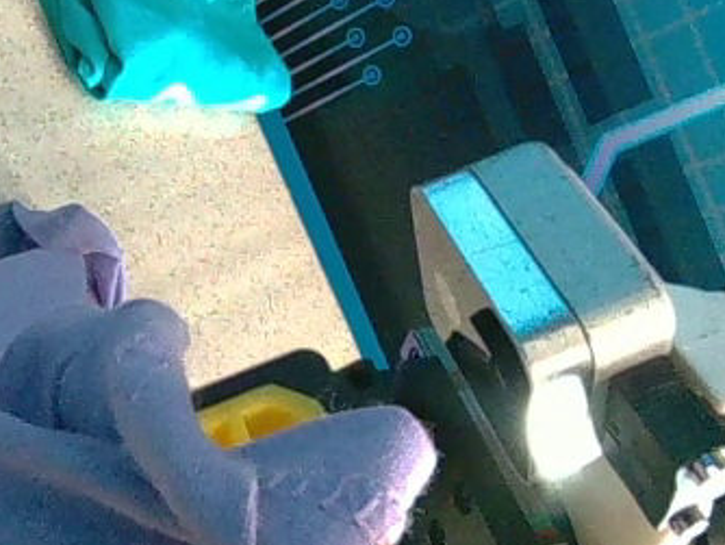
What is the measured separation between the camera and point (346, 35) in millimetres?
760

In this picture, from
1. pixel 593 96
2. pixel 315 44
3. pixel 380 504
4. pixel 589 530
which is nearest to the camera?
pixel 380 504

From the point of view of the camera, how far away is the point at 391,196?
0.777 metres

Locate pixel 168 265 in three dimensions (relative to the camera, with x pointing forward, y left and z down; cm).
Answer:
(55.6, 13.0, -0.4)

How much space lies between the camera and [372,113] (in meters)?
0.767

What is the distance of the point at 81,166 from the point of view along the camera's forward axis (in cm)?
51.4

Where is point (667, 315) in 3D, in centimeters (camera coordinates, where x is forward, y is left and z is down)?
(12.5, -4.4, 0.6)

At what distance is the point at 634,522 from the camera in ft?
0.505

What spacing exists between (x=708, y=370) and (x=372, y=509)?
0.074 metres

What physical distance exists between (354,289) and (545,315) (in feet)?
2.227

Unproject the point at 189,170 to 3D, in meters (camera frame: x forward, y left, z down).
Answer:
(0.616, 0.128, -0.075)

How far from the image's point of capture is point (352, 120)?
0.776 meters

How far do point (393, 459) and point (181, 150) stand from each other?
21.88 inches

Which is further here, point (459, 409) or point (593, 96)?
point (593, 96)

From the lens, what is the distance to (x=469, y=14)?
719mm

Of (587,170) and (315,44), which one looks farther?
(315,44)

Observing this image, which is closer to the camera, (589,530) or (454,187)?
(454,187)

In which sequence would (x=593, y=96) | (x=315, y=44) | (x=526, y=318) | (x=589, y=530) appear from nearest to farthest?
(x=526, y=318) → (x=589, y=530) → (x=593, y=96) → (x=315, y=44)

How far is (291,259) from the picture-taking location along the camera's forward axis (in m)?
0.703

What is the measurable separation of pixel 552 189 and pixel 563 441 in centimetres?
4.1

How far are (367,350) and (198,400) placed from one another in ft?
2.003

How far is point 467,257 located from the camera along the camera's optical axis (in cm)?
13.5

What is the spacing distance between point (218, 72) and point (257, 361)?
0.213 meters
